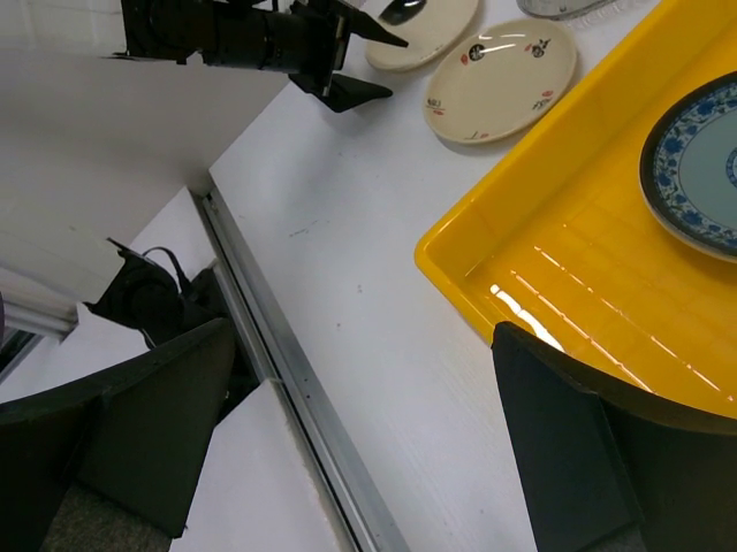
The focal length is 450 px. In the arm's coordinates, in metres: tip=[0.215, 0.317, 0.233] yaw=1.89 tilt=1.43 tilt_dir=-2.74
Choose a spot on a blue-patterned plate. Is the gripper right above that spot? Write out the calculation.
Blue-patterned plate: pixel (689, 154)
Spot straight below the gripper: (533, 437)
Offset right in the picture ≈ 0.143 m
Offset up in the picture ≈ 0.167 m
Picture right, in the arm's axes = (cos(yaw), sin(yaw)) = (cos(1.89), sin(1.89)) = (-0.314, 0.949)
Picture up, in the arm's axes = (-sin(yaw), cos(yaw)) = (-0.949, -0.314)
Move = offset right * picture right + offset up * picture up = 0.143 * (-0.314, 0.949) + 0.167 * (-0.949, -0.314) = (-0.203, 0.083) m
Goal = tip + move = (0.215, 0.317) + (-0.203, 0.083) = (0.012, 0.400) m
Distance to move = sqrt((-0.203)^2 + 0.083^2) = 0.219 m
Lined up (within 0.02 m)? 0.219 >= 0.02, so no
